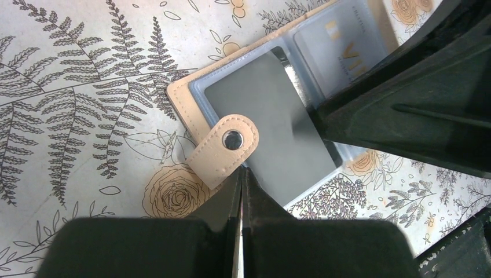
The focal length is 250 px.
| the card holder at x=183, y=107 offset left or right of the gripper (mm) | 34 left |
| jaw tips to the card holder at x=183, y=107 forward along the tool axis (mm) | 24 |
